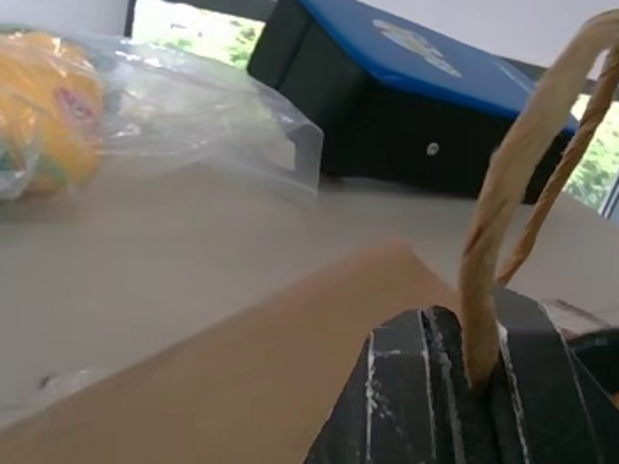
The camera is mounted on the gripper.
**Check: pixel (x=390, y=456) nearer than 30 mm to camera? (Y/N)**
N

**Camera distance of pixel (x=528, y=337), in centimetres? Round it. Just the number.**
7

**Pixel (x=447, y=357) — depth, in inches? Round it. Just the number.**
3

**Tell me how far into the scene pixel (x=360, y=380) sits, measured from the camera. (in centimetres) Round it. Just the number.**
7

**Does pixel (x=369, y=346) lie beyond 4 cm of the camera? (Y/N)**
Y

